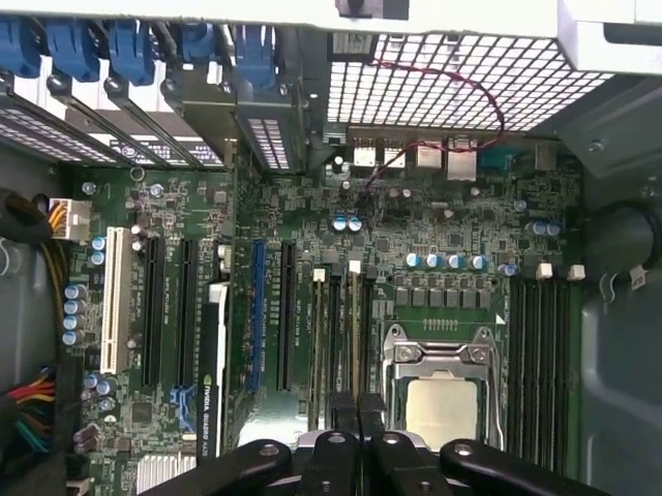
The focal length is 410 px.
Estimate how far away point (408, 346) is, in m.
0.252
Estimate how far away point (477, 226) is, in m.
0.260
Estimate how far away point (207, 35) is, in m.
0.135
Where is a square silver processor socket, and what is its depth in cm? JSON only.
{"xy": [440, 397], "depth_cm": 24.8}
